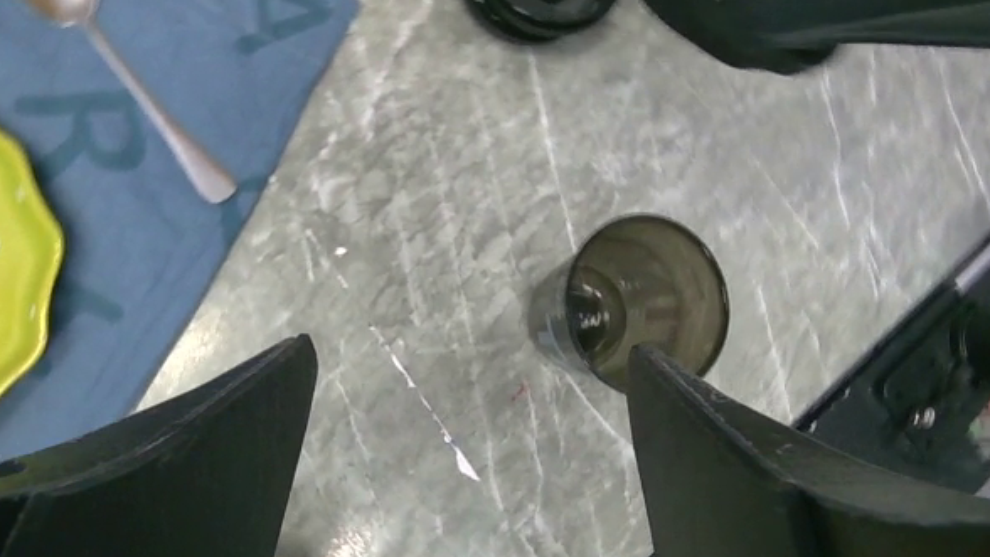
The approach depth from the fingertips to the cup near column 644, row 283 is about 15.5 centimeters.
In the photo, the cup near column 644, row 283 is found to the right of the gripper.
